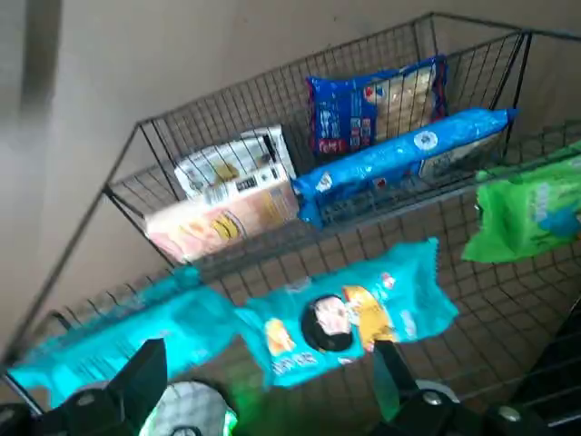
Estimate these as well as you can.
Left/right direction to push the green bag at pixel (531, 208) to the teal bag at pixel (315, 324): left.
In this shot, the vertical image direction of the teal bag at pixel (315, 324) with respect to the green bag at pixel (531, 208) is down.
